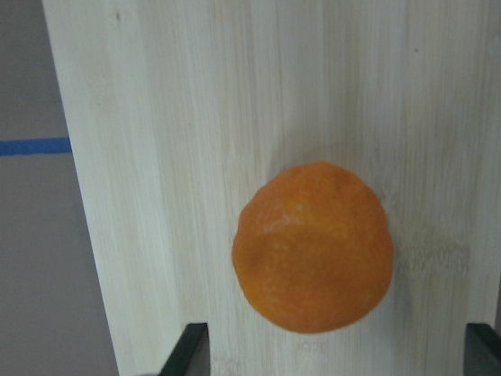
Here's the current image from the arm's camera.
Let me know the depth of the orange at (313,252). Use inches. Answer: The depth is 6.4 inches.
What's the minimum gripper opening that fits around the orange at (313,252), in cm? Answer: Close to 7.0 centimetres.
